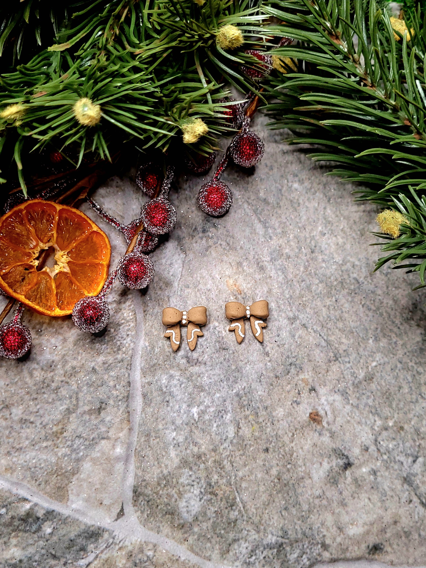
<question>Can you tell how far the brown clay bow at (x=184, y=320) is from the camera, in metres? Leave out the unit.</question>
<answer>0.297</answer>
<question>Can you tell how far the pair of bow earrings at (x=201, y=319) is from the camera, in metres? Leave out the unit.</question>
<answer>0.294</answer>
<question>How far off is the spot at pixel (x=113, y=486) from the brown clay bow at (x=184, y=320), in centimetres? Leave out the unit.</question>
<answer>7.9</answer>
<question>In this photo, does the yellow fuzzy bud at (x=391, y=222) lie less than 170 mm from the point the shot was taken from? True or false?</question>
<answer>false</answer>
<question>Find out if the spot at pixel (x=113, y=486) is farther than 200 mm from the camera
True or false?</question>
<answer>true</answer>
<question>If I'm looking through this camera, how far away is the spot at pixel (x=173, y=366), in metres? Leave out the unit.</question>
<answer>0.298</answer>
